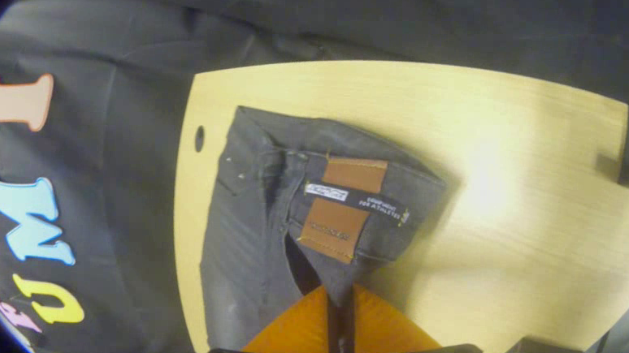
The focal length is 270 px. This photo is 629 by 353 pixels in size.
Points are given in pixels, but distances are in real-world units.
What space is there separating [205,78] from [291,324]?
53.2 cm

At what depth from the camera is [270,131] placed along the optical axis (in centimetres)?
28.0

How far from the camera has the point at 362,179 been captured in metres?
0.158

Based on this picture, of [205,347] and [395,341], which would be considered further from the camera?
[205,347]

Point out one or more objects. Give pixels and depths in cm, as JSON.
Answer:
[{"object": "jeans", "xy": [272, 219], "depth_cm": 25.2}]

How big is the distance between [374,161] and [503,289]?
13.4 cm

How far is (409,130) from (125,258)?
36.03 inches

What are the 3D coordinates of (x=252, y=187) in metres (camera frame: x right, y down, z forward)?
(-0.072, 0.014, 0.294)

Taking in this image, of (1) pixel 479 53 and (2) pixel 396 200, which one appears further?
(1) pixel 479 53

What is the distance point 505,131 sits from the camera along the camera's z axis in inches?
5.03

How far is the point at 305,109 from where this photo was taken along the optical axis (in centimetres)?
25.4

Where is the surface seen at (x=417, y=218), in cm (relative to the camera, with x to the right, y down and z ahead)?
(6.1, 2.9, 14.5)

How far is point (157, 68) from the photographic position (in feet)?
1.908

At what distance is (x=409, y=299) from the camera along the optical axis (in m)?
0.172

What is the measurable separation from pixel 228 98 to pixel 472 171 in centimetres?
35.8

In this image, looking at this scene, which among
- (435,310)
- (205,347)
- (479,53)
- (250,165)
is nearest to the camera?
(435,310)

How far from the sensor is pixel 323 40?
24.11 inches

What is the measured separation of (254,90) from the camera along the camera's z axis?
1.060ft
